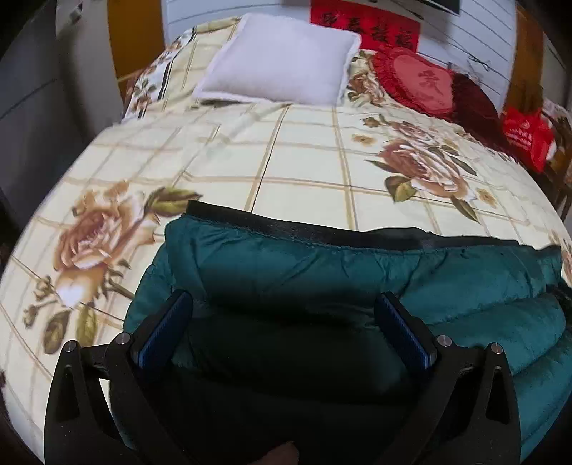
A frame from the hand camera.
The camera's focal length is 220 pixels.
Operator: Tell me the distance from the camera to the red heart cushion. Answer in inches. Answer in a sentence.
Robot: The depth of the red heart cushion is 23.4 inches.
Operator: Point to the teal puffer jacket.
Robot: (357, 271)
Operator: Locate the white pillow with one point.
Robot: (282, 60)
